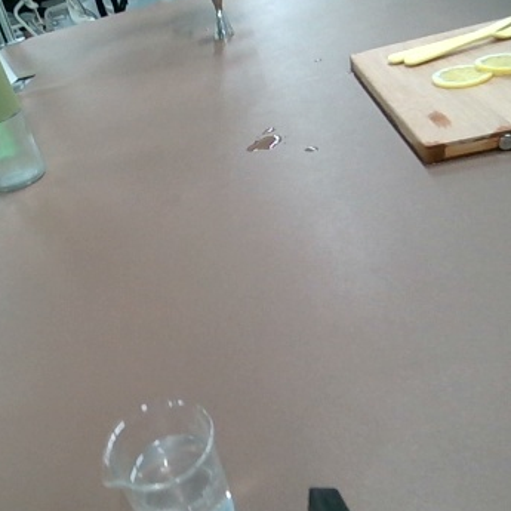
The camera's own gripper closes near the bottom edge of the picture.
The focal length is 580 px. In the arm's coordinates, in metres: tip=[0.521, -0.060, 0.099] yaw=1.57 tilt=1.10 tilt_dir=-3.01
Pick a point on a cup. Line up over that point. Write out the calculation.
Cup: at (160, 456)
Where the gripper would land: below the picture
Offset right in the picture ≈ -0.018 m
Offset up in the picture ≈ 0.078 m
Picture right, in the arm's axes = (cos(yaw), sin(yaw)) = (cos(1.57), sin(1.57)) = (0.001, 1.000)
Picture up, in the arm's axes = (-sin(yaw), cos(yaw)) = (-1.000, 0.001)
Move = offset right · picture right + offset up · picture up = -0.018 · (0.001, 1.000) + 0.078 · (-1.000, 0.001) = (-0.078, -0.018) m
New position = tip + move = (0.521, -0.060) + (-0.078, -0.018) = (0.443, -0.078) m
Length of the move = √((-0.078)² + (-0.018)²) = 0.080 m
Lined up before moving (within 0.02 m)? 0.080 ≥ 0.02, so no
